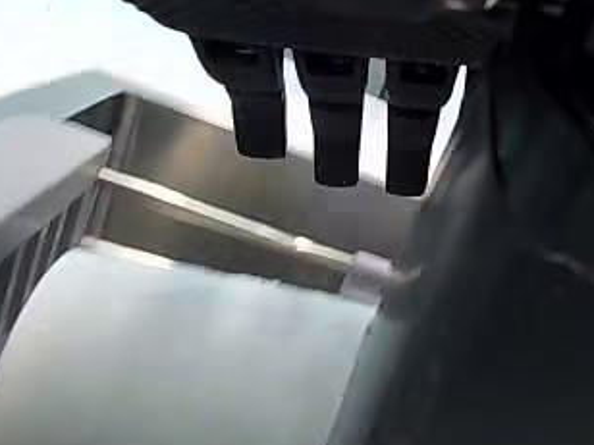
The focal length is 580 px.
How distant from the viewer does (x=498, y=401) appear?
0.060 m

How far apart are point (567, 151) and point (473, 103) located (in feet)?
0.048

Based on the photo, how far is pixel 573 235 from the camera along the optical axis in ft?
0.160

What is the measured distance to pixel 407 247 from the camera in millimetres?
72

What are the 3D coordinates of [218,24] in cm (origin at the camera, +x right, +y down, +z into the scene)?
(-0.9, -2.5, 7.7)

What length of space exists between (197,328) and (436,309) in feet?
0.316

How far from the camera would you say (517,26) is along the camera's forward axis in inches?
2.19

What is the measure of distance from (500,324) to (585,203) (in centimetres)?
1.6

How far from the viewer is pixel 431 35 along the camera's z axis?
74 millimetres

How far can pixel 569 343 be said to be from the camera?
0.174ft

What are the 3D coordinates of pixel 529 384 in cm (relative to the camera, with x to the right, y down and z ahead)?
(2.3, 1.7, 5.7)

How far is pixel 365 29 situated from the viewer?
7.4 cm

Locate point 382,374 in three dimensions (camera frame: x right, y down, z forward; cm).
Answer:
(1.0, 1.9, 7.3)

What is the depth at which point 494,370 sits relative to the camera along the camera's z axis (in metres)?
0.059

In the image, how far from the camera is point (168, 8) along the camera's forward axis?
7.3cm
